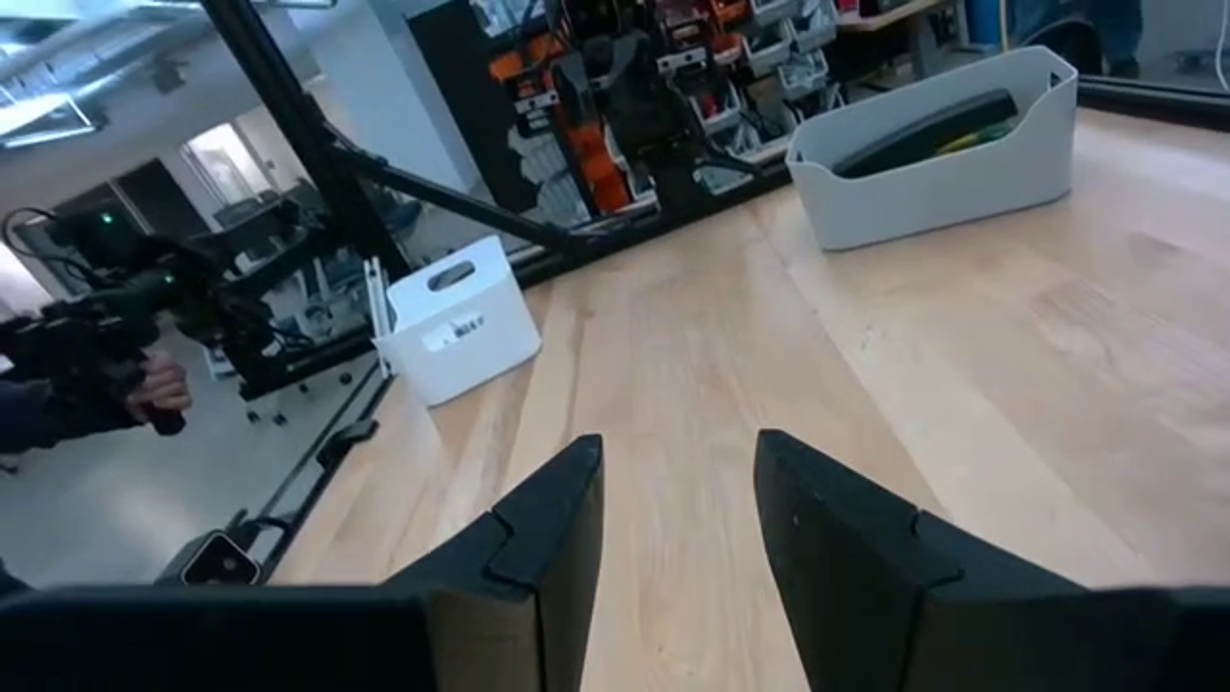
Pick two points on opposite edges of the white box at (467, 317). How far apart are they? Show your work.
True span ~ 12.8 cm
Opposite edges: (387, 358), (519, 292)
Span in the image = sqrt((519 - 387)**2 + (358 - 292)**2) = 148 px
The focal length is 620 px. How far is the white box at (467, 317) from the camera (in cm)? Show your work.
Distance from the camera = focal length * true span / span in the image = 620 * 12.8 / 148 = 53.6 cm
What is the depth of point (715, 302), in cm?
52.1
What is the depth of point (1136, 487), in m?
0.237
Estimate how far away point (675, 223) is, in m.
0.730
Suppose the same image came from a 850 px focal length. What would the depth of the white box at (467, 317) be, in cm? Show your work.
Distance from the camera = focal length * true span / span in the image = 850 * 12.8 / 148 = 73.5 cm
